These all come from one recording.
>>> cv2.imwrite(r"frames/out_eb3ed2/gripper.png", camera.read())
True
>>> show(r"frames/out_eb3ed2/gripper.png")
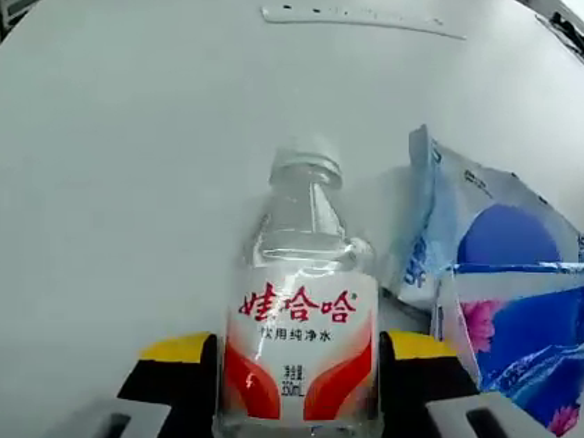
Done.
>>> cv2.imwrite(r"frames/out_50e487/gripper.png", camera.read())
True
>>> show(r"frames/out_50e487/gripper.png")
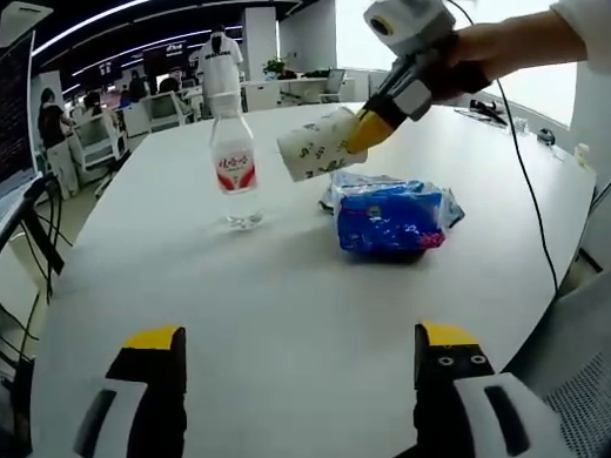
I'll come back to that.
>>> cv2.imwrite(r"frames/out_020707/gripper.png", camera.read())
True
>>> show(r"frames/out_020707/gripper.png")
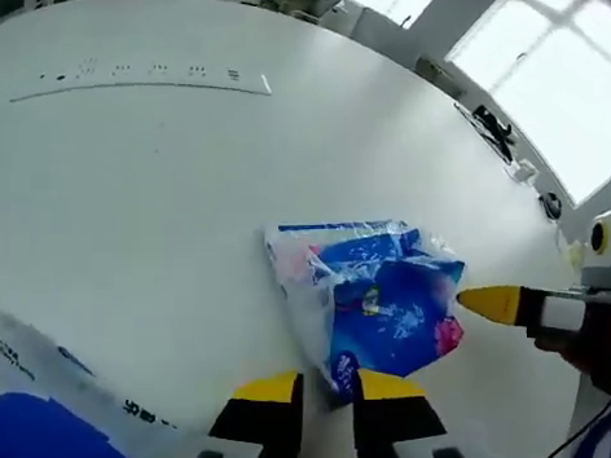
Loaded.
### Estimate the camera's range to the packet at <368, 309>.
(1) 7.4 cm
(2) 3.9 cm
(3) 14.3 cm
3

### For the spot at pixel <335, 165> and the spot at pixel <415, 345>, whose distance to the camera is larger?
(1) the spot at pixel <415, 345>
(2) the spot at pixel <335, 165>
2

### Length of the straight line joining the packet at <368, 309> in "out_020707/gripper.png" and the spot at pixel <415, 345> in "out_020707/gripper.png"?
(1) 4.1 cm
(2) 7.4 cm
1

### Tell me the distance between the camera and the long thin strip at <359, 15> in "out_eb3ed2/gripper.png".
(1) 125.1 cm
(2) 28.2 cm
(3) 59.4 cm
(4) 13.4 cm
2

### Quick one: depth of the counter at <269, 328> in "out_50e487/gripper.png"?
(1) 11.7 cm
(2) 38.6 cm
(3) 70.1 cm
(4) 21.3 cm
4

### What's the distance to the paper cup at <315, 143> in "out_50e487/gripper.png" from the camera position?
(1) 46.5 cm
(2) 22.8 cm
2

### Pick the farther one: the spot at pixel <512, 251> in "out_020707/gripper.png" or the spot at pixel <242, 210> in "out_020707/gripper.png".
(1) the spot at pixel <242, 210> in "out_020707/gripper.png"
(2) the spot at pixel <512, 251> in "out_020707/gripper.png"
2

